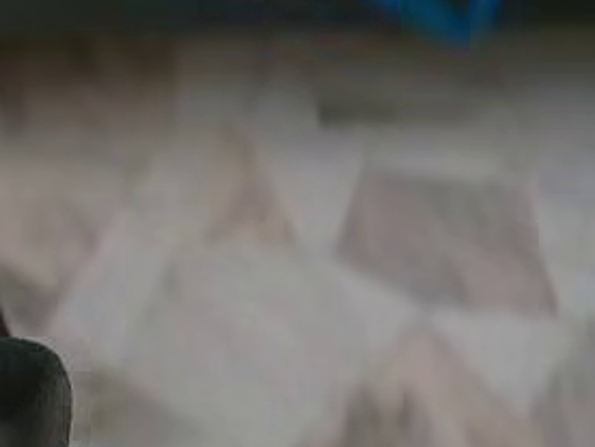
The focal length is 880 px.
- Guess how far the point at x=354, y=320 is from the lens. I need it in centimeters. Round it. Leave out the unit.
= 109
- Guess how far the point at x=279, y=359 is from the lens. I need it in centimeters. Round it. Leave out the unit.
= 104
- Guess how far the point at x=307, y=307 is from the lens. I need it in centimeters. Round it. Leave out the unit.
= 111
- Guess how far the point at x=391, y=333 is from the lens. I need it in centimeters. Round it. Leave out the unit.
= 107
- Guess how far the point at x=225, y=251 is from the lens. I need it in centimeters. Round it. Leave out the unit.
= 119
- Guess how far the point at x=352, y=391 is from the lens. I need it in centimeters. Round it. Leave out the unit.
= 100
